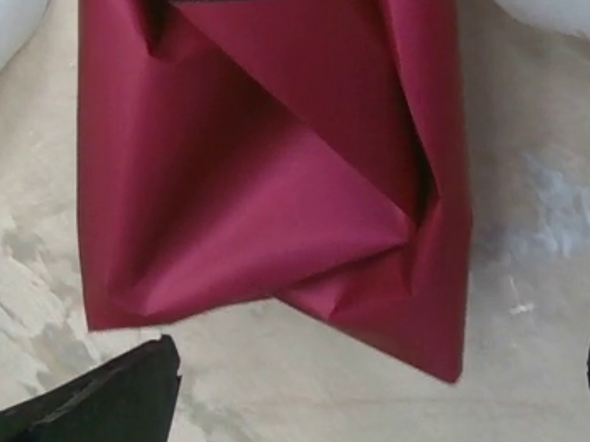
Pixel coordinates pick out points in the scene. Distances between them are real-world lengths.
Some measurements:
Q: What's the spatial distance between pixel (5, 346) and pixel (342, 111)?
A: 23cm
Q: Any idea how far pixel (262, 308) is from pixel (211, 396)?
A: 5cm
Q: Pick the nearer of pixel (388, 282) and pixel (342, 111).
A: Pixel (342, 111)
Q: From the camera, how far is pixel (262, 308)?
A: 25cm
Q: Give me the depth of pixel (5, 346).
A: 32cm
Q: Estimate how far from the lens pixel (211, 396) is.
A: 28cm
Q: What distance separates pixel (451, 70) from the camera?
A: 15cm
